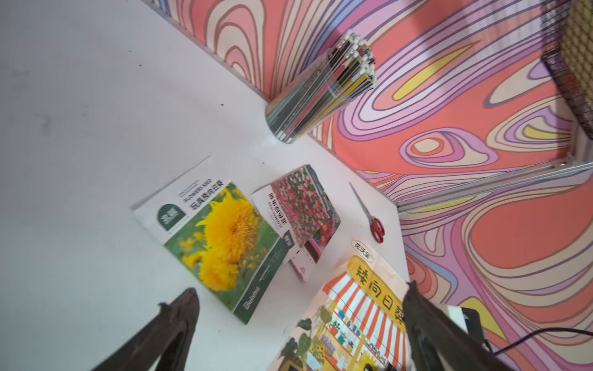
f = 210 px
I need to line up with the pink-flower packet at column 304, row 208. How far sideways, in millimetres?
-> right 13 mm
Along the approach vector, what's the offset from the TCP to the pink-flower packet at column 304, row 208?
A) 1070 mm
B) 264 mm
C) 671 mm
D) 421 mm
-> B
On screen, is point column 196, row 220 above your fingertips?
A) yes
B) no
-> A
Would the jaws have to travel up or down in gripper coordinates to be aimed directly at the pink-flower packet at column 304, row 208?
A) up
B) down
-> B
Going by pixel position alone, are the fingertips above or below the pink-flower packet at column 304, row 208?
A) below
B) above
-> A
